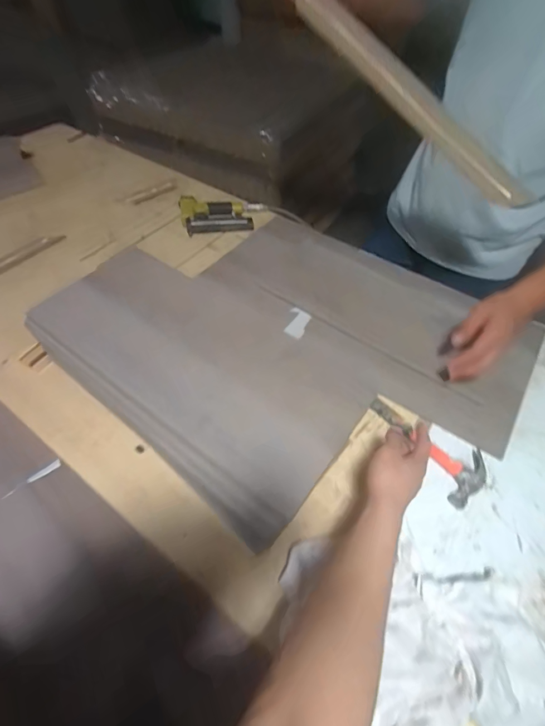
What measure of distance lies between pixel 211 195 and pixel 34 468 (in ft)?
2.96

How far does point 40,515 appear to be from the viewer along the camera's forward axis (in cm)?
54.1

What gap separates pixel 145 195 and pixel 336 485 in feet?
3.21

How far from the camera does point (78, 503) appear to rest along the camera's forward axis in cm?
56.0

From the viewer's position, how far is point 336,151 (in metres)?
1.88

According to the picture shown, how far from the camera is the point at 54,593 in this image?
18.89 inches

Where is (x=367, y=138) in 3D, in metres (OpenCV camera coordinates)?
(0.491, -1.160, 1.864)

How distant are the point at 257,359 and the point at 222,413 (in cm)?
10.4

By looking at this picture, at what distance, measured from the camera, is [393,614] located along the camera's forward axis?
0.42m

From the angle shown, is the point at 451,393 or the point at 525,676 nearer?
the point at 525,676

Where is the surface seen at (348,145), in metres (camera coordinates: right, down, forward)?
(0.391, -1.128, 1.868)

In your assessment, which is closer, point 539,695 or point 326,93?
point 539,695

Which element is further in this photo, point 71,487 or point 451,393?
point 451,393

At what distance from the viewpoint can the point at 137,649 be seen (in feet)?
1.47

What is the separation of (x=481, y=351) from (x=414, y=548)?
335 mm

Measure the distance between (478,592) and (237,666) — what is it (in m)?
0.31

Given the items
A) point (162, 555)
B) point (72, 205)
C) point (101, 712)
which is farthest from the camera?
point (72, 205)

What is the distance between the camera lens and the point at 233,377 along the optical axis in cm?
53.6

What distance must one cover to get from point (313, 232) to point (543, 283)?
0.54m

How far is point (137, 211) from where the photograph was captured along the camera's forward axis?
0.99m

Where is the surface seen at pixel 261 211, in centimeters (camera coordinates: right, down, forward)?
(-3.1, -42.8, 101.8)

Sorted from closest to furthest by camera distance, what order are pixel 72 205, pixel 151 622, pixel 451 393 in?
pixel 151 622
pixel 451 393
pixel 72 205

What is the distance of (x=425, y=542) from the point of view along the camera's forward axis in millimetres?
532
